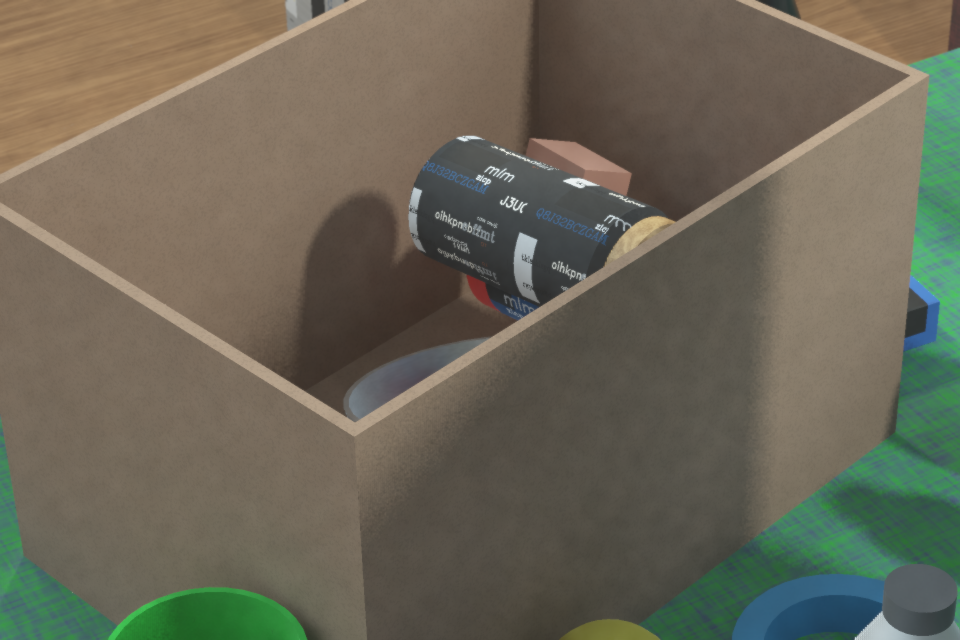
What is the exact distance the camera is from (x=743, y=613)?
4.042ft

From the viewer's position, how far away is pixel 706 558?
1285mm

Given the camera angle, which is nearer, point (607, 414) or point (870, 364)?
point (607, 414)

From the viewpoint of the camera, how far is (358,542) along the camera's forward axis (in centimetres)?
106.7

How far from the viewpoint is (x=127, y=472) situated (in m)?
1.189

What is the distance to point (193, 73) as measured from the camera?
9.638 feet

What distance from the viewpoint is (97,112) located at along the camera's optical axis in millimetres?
2874

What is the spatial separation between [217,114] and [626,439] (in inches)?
10.45

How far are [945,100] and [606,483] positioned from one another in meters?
0.561

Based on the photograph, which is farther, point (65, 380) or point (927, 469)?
point (927, 469)

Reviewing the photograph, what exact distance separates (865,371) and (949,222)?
0.241 meters

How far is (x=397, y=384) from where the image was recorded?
138.8 cm

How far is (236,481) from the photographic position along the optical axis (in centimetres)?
111.9

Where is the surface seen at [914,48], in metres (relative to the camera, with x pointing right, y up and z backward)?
(0.494, 0.309, -2.950)

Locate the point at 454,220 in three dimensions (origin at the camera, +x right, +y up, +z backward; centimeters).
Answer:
(-1.3, 4.9, -128.1)

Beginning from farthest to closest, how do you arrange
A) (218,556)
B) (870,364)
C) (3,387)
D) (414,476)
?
(870,364) → (3,387) → (218,556) → (414,476)

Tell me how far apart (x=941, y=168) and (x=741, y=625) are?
1.503 feet

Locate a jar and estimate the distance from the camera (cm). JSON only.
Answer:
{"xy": [521, 220], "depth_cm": 125.4}
